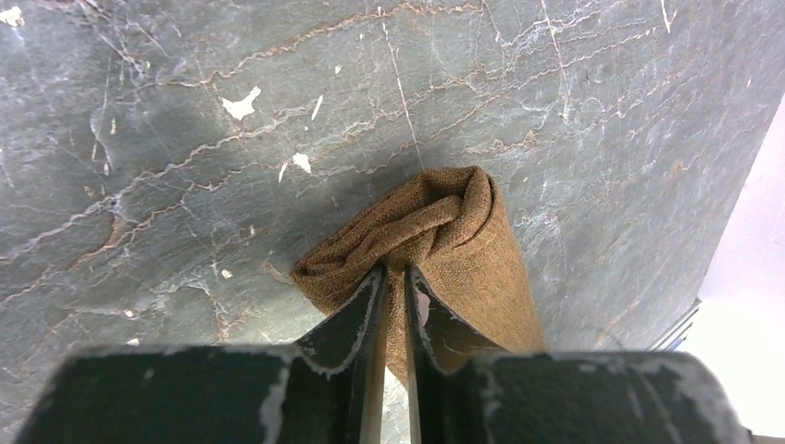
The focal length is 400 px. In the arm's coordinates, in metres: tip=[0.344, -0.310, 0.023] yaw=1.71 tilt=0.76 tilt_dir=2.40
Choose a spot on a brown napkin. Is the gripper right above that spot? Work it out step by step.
Brown napkin: pixel (434, 227)
Spot straight below the gripper: (372, 258)
Offset right in the picture ≈ 0.015 m
Offset up in the picture ≈ 0.017 m
Picture right, in the arm's axes = (cos(yaw), sin(yaw)) = (cos(1.71), sin(1.71)) = (-0.139, 0.990)
Picture up, in the arm's axes = (-sin(yaw), cos(yaw)) = (-0.990, -0.139)
Move = offset right × picture right + offset up × picture up = 0.015 × (-0.139, 0.990) + 0.017 × (-0.990, -0.139) = (-0.019, 0.012) m
New position = tip + move = (0.344, -0.310) + (-0.019, 0.012) = (0.325, -0.298) m
Length of the move = √((-0.019)² + 0.012²) = 0.022 m
Lined up (within 0.02 m)? 0.022 ≥ 0.02, so no
